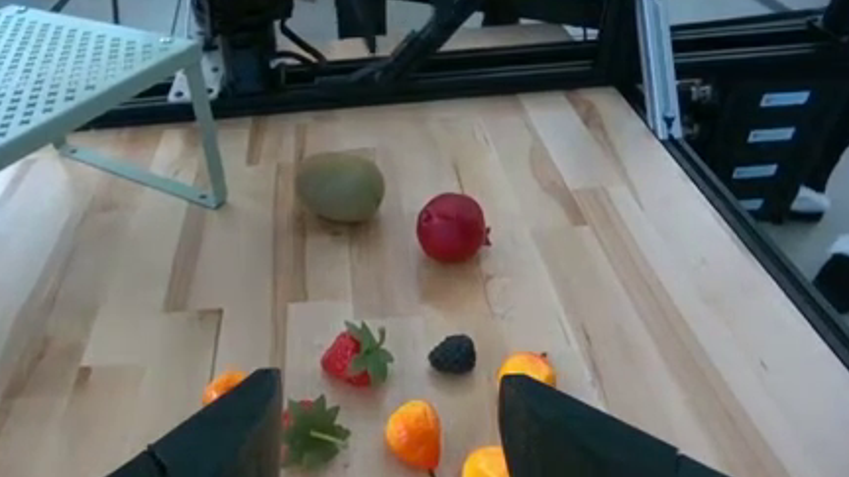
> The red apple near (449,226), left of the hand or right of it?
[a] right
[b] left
a
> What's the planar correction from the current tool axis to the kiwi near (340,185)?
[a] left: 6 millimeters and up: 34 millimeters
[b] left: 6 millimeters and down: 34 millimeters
b
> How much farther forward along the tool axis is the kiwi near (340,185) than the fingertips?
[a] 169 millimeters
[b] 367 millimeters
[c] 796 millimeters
b
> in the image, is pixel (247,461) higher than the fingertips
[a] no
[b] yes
a
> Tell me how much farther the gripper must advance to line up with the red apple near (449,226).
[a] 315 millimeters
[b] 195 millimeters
a
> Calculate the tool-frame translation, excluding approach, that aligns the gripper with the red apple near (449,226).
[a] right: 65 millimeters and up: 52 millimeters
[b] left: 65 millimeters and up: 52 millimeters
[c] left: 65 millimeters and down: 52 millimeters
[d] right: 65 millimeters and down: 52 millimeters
d
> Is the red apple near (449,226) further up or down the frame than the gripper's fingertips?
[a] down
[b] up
b
